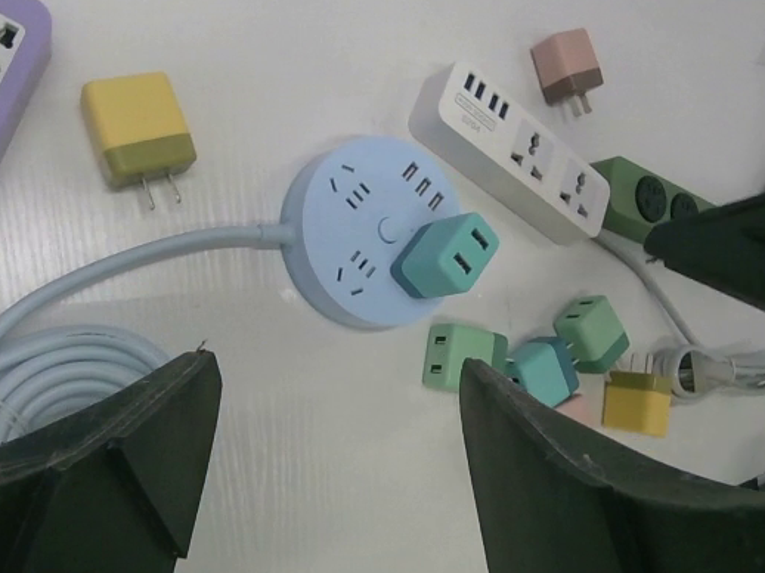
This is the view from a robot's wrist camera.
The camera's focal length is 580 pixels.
[request] Camera-wise, the white multi-socket strip seen at (465, 118) or the yellow plug seen at (637, 406), which is closer? Format: JSON
[reply] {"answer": "white multi-socket strip"}
[request] How broad is the white multi-socket strip seen at (465, 118) (cm)? A rough figure will do. Format: JSON
[reply] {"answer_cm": 6}
[request] Find the distance between the round light-blue power strip seen at (361, 200) and the camera. Use cm. A rough figure will do. Format: JSON
[reply] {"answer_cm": 31}
